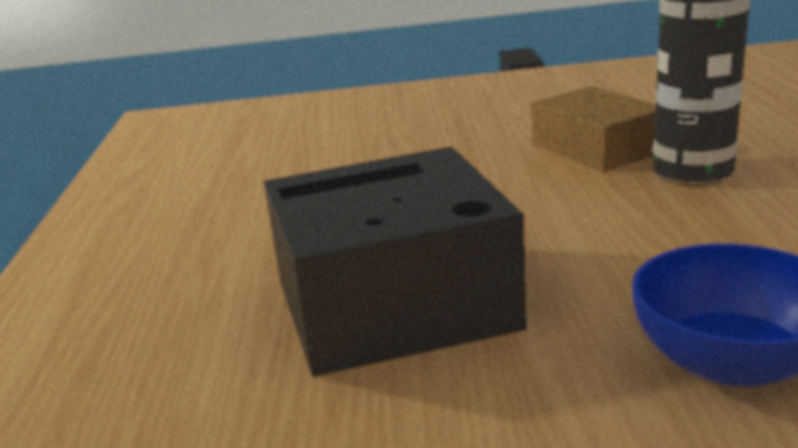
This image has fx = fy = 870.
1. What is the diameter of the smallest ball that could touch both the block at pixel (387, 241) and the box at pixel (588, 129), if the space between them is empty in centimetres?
14.8
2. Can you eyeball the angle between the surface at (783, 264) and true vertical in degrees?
7
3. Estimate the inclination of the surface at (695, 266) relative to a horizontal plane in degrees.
76
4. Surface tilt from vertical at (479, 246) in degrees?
0
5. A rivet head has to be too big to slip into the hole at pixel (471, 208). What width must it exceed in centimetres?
2.0
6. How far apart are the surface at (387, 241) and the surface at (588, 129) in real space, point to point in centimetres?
27.7
